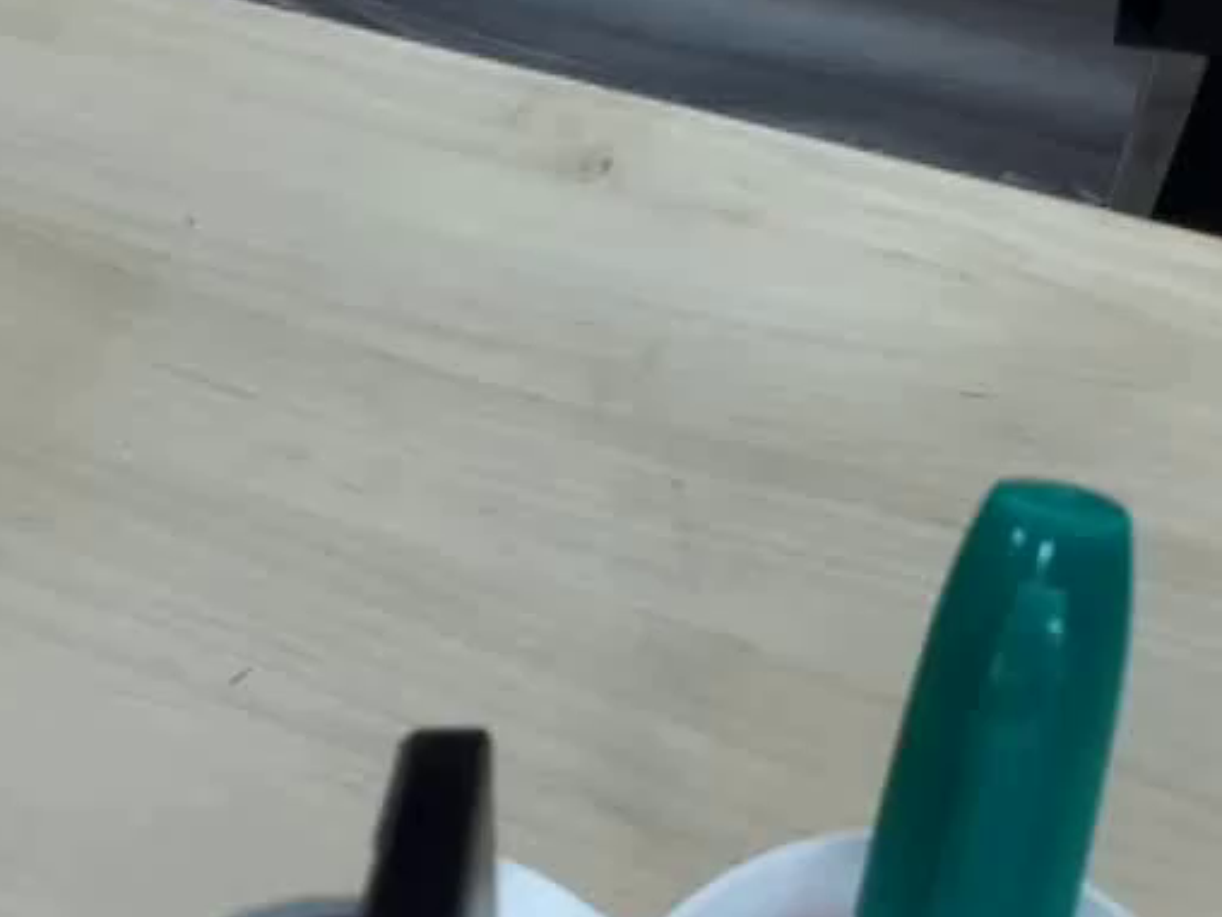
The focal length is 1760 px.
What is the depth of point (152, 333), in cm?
33.6
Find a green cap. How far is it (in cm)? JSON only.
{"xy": [989, 802], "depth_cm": 16.8}
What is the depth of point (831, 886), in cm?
19.6
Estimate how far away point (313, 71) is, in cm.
36.3
